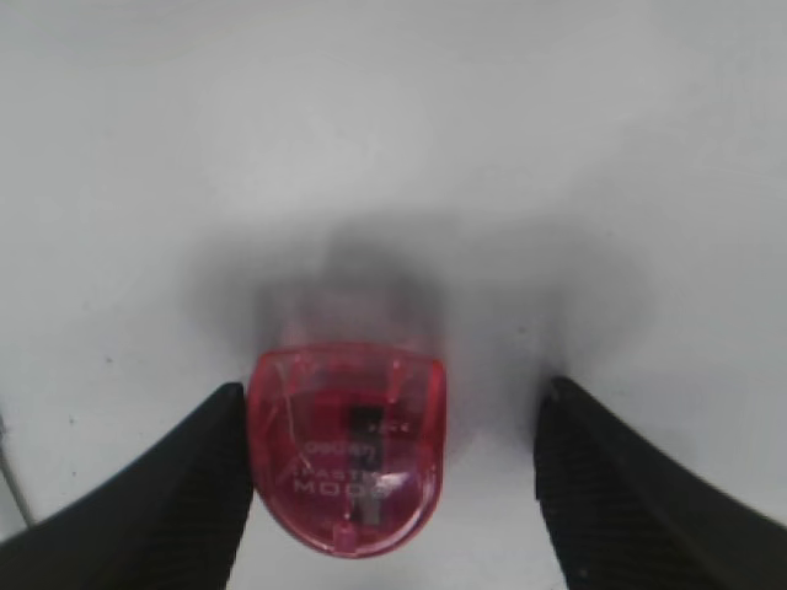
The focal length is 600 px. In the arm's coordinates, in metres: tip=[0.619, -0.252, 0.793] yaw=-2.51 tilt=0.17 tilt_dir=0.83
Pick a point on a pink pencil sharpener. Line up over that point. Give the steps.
Pink pencil sharpener: at (347, 449)
Spot straight below the gripper: (390, 398)
Offset right in the image: about -0.005 m
Offset up in the image: about 0.001 m
Image right, in the arm's axes = (cos(yaw), sin(yaw)) = (cos(-2.51), sin(-2.51)) = (-0.807, -0.590)
Image up, in the arm's axes = (-sin(yaw), cos(yaw)) = (0.590, -0.807)
Move = offset right * image right + offset up * image up = -0.005 * (-0.807, -0.590) + 0.001 * (0.590, -0.807) = (0.005, 0.002) m
Goal = tip + move = (0.619, -0.252) + (0.005, 0.002) = (0.624, -0.250) m
Distance to move = sqrt(0.005^2 + 0.002^2) = 0.005 m
Lined up before moving (within 0.02 m)? 0.005 < 0.02, so yes
